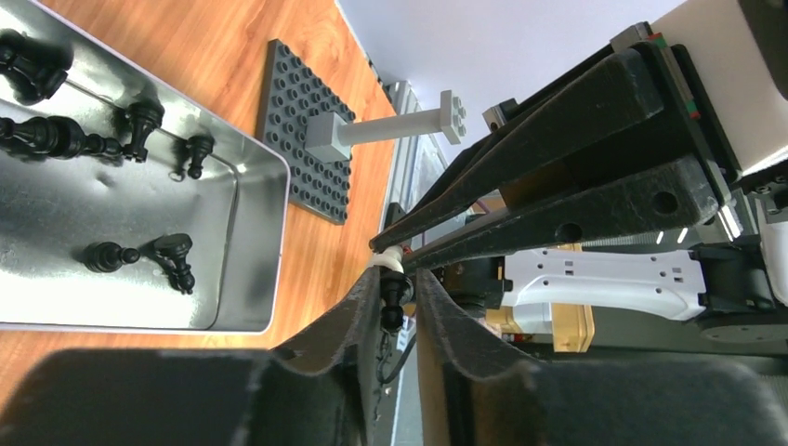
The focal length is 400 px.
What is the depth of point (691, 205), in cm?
12.3
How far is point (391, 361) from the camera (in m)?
0.501
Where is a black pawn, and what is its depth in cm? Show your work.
Pixel: (108, 255)
Edges: (87, 256), (139, 256)
Size in the image = 139 - 87 = 52 px
Physical size: about 2.7 cm
Distance from the camera = focal length * physical size / size in the image = 400 * 2.7 / 52 = 20.8 cm
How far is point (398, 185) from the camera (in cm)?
56.5
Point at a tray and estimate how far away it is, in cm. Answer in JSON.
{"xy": [77, 202], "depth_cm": 19.4}
